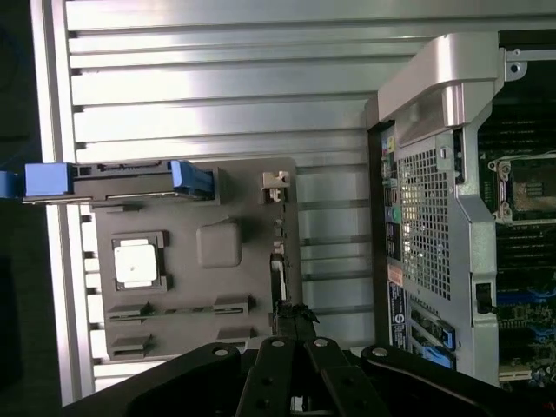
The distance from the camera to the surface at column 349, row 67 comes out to 14.8 inches.
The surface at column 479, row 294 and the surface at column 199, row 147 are 11.6 inches apart.
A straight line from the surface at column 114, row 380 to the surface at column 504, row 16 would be 23.4 inches long.
